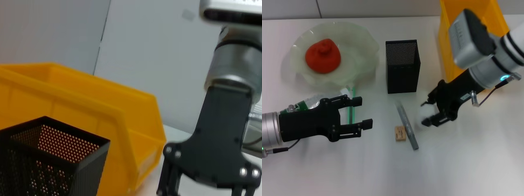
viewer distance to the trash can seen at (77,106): 41.8 cm
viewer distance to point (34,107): 43.9 cm
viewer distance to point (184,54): 85.4 cm
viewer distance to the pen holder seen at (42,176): 27.0 cm
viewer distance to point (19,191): 27.8 cm
